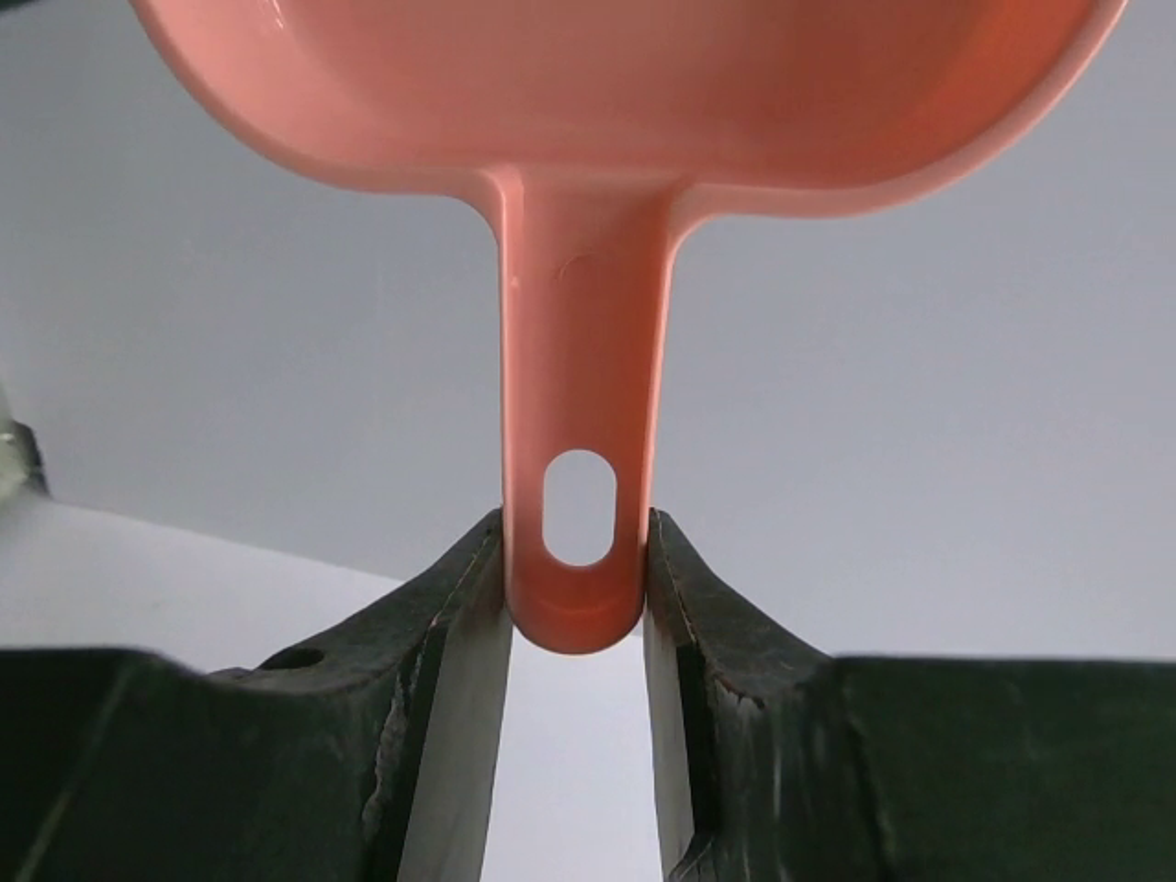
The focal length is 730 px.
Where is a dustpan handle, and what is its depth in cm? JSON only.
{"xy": [585, 243], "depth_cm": 11.2}
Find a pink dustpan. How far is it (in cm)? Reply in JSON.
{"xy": [598, 127], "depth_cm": 12.6}
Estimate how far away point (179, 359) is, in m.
0.421
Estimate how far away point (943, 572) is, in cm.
47.6
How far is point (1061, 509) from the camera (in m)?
0.425
